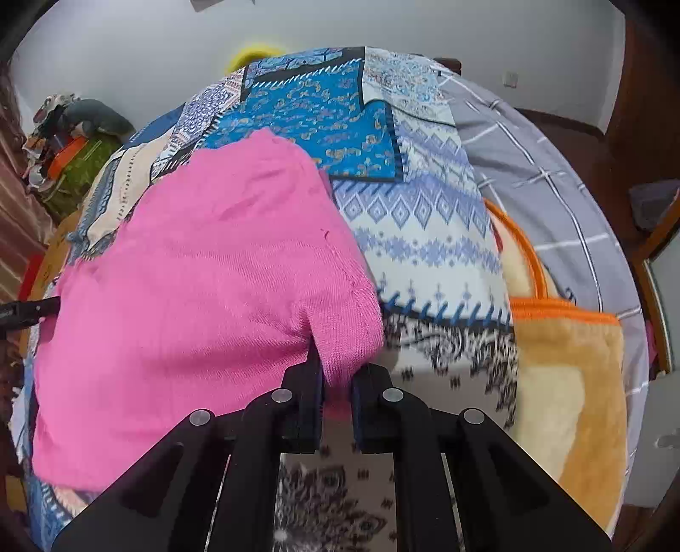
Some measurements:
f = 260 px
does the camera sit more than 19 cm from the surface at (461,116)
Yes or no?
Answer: Yes
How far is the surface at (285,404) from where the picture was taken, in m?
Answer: 0.072 m
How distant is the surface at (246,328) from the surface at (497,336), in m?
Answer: 0.136 m
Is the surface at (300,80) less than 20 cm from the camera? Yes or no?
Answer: No
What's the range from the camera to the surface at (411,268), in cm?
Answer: 15.5 cm
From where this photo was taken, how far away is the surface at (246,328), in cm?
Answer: 11.8 cm
